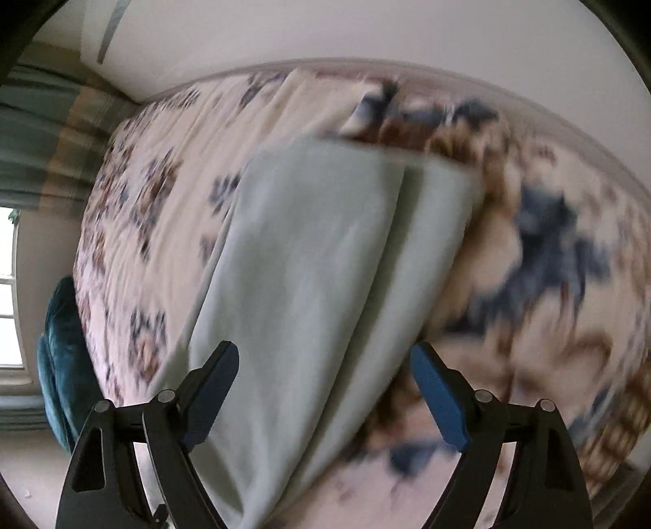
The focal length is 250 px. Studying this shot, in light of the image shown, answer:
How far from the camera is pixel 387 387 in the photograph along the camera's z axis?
195 millimetres

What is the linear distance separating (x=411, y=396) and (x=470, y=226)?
0.483 ft

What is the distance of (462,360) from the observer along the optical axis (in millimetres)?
169

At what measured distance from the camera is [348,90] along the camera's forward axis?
0.230 meters

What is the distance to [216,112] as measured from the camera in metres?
0.333

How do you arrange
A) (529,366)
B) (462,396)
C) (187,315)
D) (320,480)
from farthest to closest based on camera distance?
(187,315), (320,480), (529,366), (462,396)

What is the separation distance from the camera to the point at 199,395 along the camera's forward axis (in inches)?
2.85

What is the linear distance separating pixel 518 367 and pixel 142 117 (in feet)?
3.571

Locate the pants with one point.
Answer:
(309,264)

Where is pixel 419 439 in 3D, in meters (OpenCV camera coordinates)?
(0.082, 0.142, 0.178)

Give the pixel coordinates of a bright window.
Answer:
(7, 285)

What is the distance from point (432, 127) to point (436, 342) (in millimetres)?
192

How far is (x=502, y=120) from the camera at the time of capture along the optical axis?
0.161m

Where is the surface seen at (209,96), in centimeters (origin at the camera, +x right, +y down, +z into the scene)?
(-22.9, -35.5, 35.7)

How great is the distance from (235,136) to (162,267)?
0.805 feet

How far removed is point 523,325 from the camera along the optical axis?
147mm

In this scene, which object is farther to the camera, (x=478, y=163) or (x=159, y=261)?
(x=159, y=261)

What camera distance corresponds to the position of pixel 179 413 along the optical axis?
0.206ft
